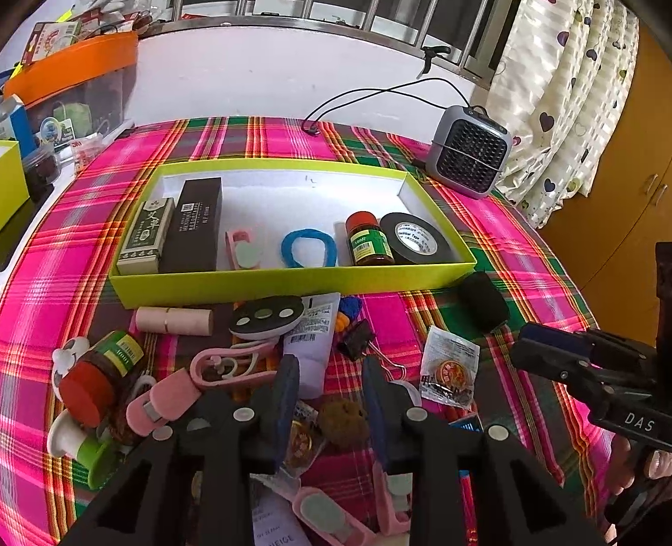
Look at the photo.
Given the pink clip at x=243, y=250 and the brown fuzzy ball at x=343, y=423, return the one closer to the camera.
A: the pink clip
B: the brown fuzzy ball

B

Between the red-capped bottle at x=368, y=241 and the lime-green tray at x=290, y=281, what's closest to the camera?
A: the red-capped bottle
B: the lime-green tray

B

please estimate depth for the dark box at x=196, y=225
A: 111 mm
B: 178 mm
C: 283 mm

B

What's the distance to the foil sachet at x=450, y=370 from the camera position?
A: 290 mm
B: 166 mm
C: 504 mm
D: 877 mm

B

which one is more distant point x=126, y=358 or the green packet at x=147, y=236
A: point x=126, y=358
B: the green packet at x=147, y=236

B

